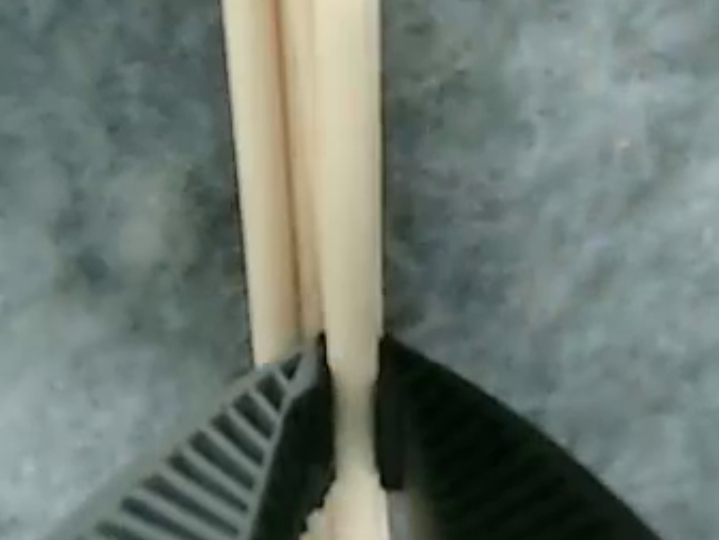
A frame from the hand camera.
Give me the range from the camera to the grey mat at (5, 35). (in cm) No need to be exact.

12

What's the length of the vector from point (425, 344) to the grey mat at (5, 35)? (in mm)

69

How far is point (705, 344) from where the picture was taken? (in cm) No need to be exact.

13

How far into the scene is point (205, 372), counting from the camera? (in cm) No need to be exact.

15

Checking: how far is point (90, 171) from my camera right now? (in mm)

132

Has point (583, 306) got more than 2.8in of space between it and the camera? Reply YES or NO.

YES

